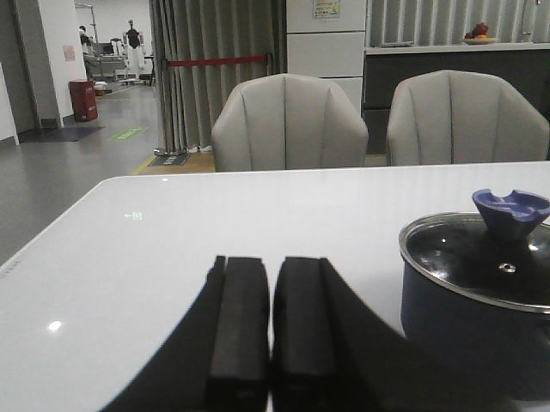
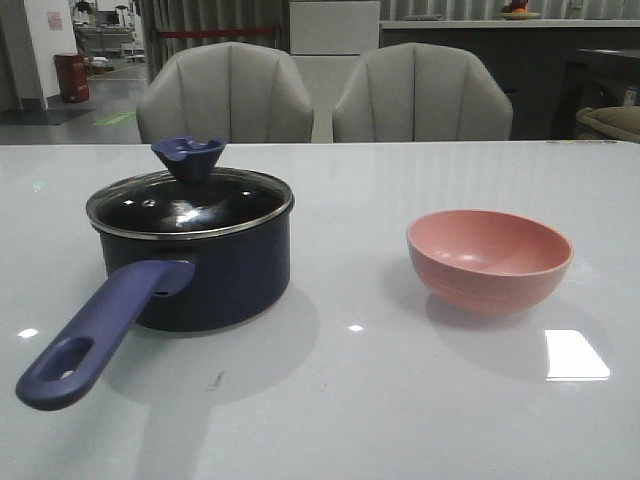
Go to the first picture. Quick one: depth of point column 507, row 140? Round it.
127 cm.

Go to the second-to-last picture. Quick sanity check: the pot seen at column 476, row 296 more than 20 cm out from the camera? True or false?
True.

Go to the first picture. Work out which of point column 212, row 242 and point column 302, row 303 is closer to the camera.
Point column 302, row 303.

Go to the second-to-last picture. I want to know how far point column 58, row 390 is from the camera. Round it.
35 cm.

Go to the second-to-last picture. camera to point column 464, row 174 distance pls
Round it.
86 cm.

